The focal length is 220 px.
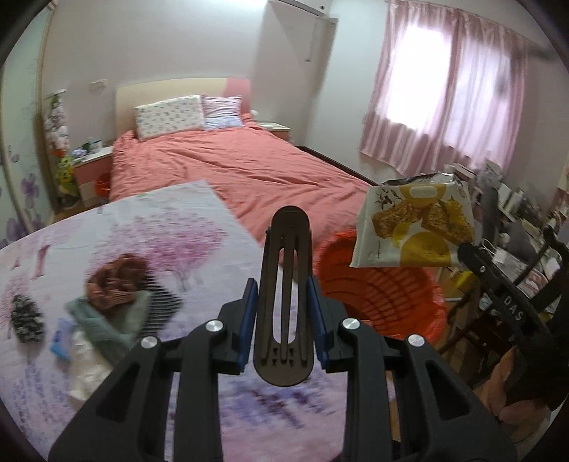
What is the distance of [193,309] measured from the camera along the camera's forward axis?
0.802 feet

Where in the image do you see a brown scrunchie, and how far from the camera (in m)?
(117, 281), 0.188 m

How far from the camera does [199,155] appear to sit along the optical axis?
1.334 m

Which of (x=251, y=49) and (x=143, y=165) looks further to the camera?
(x=251, y=49)

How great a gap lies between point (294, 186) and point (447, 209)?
39.16 inches

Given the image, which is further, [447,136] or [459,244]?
[447,136]

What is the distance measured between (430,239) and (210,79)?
240.4 centimetres

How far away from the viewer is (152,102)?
4.902 ft

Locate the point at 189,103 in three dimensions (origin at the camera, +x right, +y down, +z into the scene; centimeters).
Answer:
(-88.7, -121.7, 167.0)

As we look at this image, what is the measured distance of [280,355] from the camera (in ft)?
0.319

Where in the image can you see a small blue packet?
(62, 340)

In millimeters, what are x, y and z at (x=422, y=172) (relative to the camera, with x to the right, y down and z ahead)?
(1448, -628, 1885)

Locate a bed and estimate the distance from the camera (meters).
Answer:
[241,171], 1.202 meters

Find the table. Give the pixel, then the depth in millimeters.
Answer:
(142, 227), 343 millimeters

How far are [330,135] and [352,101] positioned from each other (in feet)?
1.954

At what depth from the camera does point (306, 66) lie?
2319mm

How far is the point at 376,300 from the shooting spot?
49.7 cm

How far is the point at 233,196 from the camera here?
3.122ft

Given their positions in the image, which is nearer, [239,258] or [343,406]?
[343,406]

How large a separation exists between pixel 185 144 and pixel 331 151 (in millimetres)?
2014

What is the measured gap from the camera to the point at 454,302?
46.01 inches

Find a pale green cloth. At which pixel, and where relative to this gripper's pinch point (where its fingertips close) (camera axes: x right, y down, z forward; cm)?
(114, 322), offset (-19.1, 6.7, 4.6)
